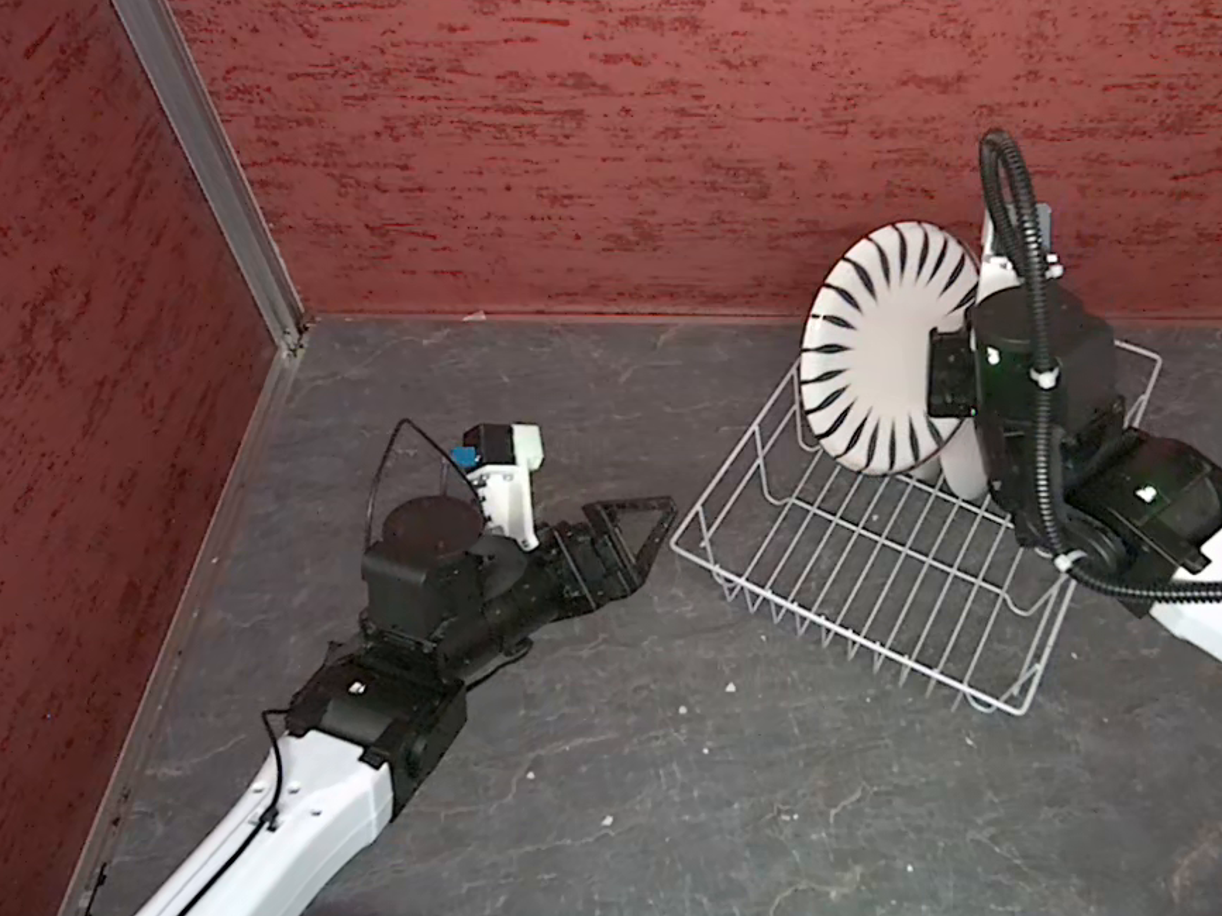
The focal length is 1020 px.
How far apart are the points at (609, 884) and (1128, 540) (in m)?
0.540
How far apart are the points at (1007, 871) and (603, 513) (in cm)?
46.6
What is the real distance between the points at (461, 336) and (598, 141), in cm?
31.7
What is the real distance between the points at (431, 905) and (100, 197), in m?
0.680
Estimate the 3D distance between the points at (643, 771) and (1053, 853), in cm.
35.2
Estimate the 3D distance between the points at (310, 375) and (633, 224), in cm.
42.0
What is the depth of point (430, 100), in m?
1.046
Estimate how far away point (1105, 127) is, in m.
1.073
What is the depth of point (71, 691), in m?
0.869
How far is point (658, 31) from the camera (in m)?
0.982
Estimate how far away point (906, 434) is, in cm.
78.5
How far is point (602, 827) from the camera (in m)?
0.860
